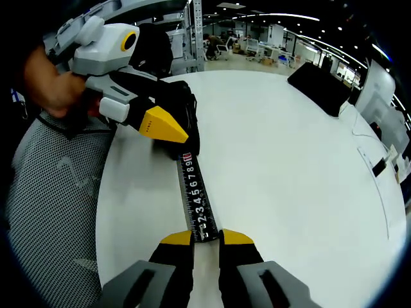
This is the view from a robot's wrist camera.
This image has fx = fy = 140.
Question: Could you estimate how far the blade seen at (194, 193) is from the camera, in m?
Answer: Close to 0.136 meters.

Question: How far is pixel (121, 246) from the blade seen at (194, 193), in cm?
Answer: About 10.8 centimeters.

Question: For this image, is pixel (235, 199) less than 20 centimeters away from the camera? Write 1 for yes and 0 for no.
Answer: 1

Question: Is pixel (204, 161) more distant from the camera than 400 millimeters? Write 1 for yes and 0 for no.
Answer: 0

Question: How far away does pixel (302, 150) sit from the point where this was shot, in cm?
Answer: Its depth is about 17.2 centimeters.

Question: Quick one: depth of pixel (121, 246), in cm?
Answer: That's 10.8 centimeters.

